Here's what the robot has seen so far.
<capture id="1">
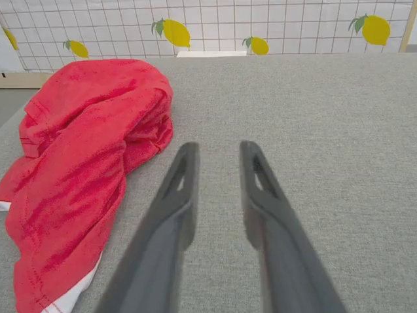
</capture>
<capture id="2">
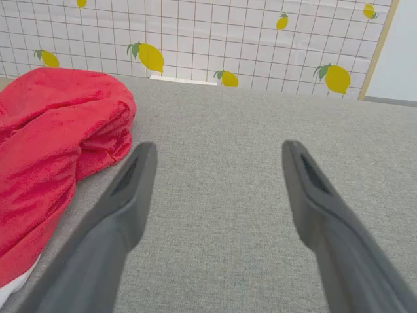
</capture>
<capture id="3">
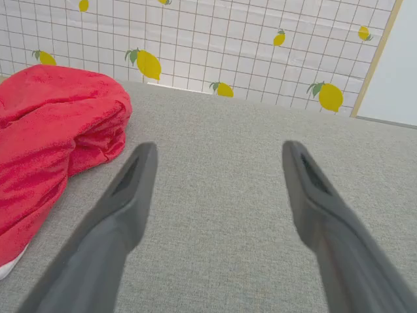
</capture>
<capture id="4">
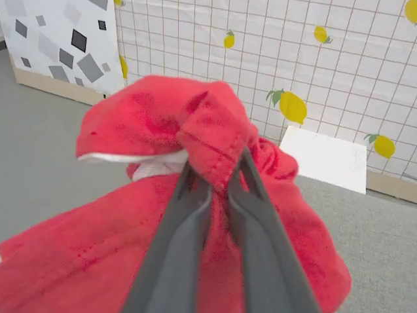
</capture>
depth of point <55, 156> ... 40.6 in
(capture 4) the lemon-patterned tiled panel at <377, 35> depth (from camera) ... 28.8 in
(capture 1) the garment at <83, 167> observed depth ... 10.3 in
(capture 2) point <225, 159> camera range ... 13.8 in
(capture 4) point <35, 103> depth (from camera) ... 49.9 in
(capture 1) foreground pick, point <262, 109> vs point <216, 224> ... Point <216, 224>
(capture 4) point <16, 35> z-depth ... 46.7 in
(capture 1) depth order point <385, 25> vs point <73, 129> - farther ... Point <385, 25>
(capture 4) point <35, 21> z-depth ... 43.7 in
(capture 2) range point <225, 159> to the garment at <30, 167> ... 7.3 in
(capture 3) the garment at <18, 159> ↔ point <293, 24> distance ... 33.9 in
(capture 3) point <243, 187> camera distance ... 13.0 in
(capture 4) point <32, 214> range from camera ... 33.5 in
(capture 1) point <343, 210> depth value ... 10.3 in
